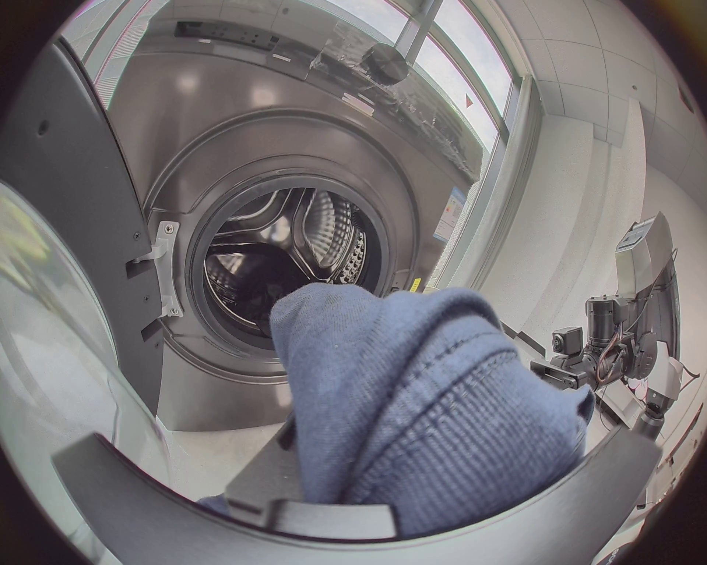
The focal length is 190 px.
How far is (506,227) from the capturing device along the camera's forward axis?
1.74 metres

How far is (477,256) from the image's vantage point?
164.3 centimetres

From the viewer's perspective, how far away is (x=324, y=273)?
2.093ft

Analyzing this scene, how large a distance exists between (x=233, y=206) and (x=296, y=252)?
368mm

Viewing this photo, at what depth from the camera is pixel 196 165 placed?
14.1 centimetres

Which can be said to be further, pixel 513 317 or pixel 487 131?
pixel 513 317

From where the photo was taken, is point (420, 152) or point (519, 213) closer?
point (420, 152)

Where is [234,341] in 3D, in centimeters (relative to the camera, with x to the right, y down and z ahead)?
(-19.1, 9.8, 27.1)

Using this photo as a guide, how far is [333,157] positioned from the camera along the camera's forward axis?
208 millimetres

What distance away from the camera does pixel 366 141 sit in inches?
8.26

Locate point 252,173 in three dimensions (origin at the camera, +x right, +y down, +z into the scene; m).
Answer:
(-0.109, -0.118, 0.175)

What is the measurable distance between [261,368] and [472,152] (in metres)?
0.58

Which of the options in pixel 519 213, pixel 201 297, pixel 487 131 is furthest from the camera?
pixel 519 213

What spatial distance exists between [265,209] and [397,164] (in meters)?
0.34

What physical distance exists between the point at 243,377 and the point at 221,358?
0.07m

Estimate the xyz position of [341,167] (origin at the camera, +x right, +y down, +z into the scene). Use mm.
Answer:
(-15, -145, 220)

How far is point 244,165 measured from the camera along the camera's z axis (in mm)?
168

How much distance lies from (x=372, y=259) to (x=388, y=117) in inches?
8.97

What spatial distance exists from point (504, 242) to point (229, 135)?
266.0 cm

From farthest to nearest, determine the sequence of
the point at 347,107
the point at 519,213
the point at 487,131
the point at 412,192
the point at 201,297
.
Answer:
1. the point at 519,213
2. the point at 487,131
3. the point at 412,192
4. the point at 201,297
5. the point at 347,107

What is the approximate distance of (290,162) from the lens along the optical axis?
0.19 metres

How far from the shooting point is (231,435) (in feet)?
1.19
